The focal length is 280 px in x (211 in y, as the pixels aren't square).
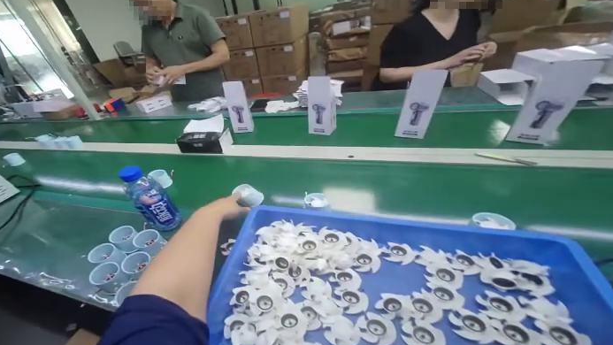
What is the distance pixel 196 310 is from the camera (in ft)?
0.979

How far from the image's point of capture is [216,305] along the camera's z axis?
0.395 m

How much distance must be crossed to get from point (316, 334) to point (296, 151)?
0.621m

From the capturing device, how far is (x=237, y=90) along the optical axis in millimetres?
913

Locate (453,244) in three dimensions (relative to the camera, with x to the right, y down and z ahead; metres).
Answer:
(0.224, 0.151, 0.530)

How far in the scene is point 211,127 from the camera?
86.0 centimetres

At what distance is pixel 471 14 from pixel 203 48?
1.192 metres

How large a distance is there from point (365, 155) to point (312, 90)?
297mm

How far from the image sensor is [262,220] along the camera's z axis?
0.521 metres

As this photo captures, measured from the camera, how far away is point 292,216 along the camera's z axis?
53.3 centimetres

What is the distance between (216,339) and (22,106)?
2.162 meters

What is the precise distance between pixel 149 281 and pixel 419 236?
1.428ft

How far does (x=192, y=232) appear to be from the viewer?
1.287 ft

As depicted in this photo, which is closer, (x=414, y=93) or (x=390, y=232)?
(x=390, y=232)

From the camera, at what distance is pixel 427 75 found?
2.596 ft

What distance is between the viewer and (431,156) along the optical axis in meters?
0.839

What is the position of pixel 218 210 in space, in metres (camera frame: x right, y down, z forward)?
(-0.161, 0.094, 0.495)

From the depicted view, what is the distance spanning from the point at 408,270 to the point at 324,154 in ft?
1.594

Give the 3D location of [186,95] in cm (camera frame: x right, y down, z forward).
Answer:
(-64.9, -56.5, 139.9)

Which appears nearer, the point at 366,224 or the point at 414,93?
the point at 366,224
